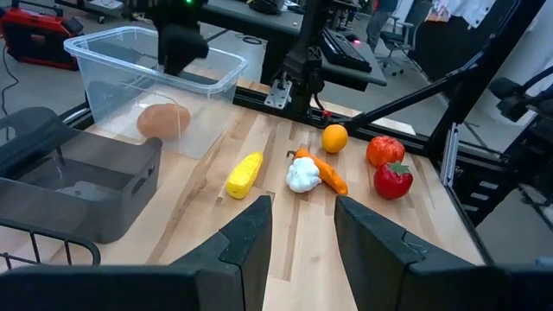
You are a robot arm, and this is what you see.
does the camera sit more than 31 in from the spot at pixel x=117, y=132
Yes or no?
no
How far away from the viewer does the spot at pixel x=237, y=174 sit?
44.5 cm
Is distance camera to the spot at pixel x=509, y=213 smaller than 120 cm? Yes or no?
no
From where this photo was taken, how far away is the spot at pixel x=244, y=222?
8.1 cm
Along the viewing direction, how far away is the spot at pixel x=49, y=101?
203.1 cm
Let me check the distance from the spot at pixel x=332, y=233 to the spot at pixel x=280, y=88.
47.1 cm
